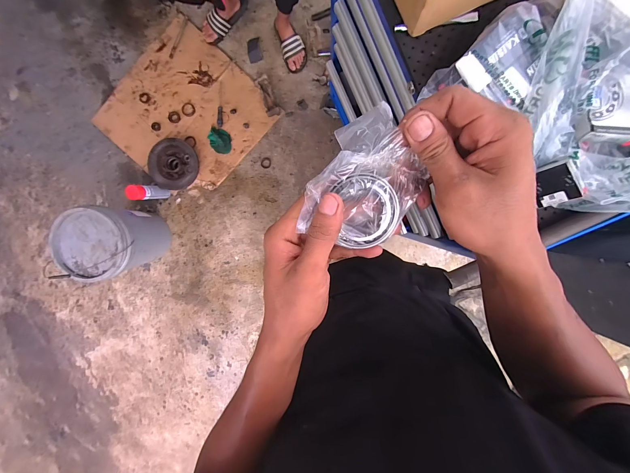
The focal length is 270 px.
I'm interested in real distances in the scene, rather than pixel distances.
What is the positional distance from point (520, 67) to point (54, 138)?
1.916 meters

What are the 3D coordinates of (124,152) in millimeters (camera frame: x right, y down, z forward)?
(-959, -421, 1377)

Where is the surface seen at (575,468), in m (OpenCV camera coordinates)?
(0.161, 0.144, 0.169)

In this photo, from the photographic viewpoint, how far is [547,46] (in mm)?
352

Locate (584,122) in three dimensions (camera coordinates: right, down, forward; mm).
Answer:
(371, -156, 376)

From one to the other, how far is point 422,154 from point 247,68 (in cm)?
143.0

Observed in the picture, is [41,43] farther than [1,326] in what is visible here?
No

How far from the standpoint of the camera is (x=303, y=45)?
129.9 centimetres

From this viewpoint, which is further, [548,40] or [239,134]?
[239,134]

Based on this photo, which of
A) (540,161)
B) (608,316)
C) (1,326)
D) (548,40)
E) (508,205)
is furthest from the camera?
(1,326)

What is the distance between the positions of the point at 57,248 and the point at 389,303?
131.6cm

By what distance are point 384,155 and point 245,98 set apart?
4.466 feet

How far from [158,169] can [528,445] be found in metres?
1.522

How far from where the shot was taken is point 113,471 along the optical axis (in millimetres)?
1562

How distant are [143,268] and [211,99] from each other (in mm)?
945

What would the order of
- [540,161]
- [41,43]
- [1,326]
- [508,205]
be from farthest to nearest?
[1,326]
[41,43]
[540,161]
[508,205]

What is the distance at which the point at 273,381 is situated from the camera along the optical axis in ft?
0.852

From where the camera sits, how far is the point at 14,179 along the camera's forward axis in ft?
4.573

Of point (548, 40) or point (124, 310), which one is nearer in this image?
point (548, 40)

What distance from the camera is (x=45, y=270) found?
147.4 cm

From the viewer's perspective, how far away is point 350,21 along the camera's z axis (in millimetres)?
614

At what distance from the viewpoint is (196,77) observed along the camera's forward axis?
1347mm

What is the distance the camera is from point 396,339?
321 millimetres
